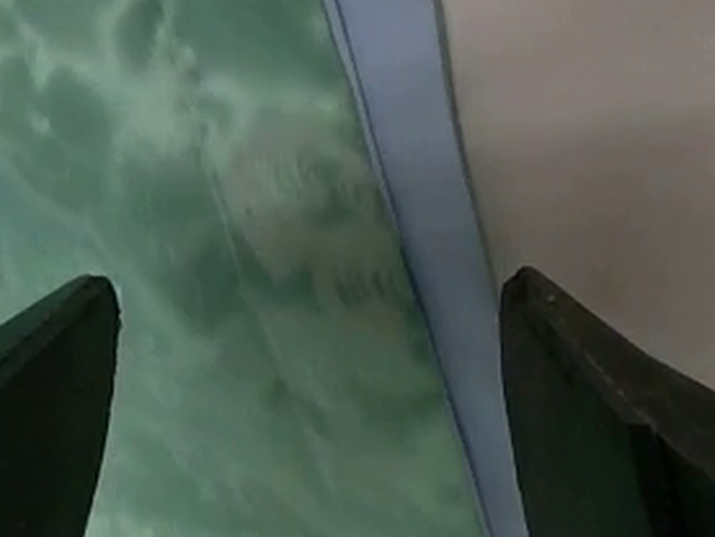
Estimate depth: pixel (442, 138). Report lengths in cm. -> 15cm
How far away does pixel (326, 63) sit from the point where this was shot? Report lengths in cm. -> 15cm
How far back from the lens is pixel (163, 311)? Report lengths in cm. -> 19cm
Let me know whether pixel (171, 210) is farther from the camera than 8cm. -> Yes
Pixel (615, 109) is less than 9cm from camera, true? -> No
